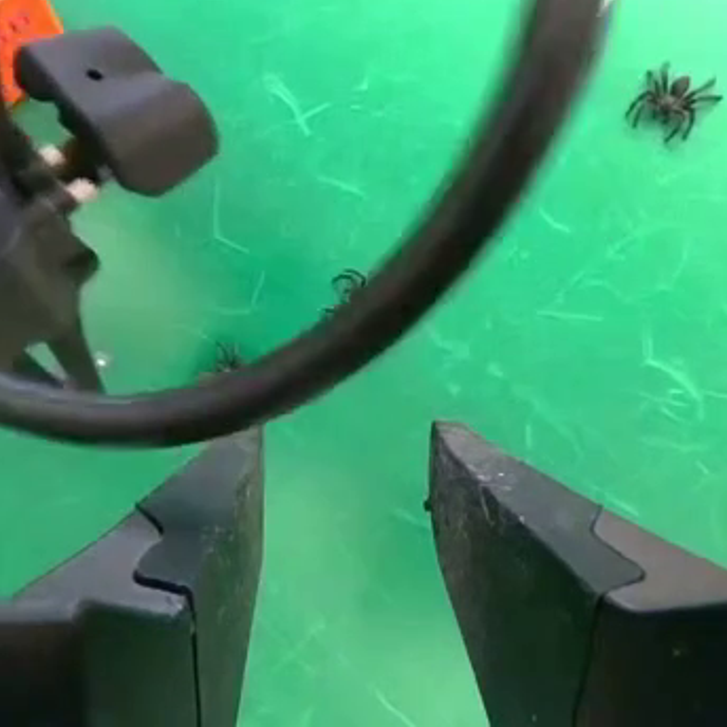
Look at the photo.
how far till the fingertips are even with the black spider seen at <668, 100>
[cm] 19.2 centimetres.
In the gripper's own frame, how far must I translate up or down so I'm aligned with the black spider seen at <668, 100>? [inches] 2.0 inches up.
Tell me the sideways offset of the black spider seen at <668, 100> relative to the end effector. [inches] 5.4 inches right.
